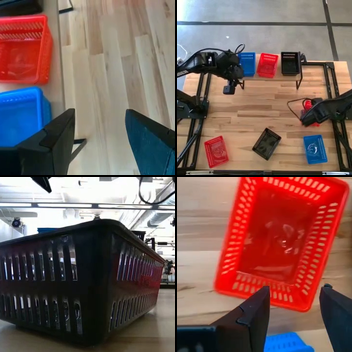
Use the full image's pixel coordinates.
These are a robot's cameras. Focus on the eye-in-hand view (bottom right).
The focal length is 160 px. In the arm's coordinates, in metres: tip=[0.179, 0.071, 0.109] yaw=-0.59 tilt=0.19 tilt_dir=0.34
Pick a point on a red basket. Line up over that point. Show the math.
Red basket: at (280, 242)
Going straight down, the gripper lands at: (278, 260)
Error right in the image ≈ 0.004 m
Error up in the image ≈ 0.026 m
Image right, in the arm's axes = (cos(yaw), sin(yaw)) = (cos(-0.59), sin(-0.59)) = (0.831, -0.556)
Image up, in the arm's axes = (-sin(yaw), cos(yaw)) = (0.556, 0.831)
Move = error right * image right + error up * image up = 0.004 * (0.831, -0.556) + 0.026 * (0.556, 0.831) = (0.018, 0.019) m
Goal = tip + move = (0.179, 0.071) + (0.018, 0.019) = (0.197, 0.090) m
Length of the move = sqrt(0.018^2 + 0.019^2) = 0.026 m
Lined up to begin with (within 0.02 m)? 0.026 >= 0.02, so no
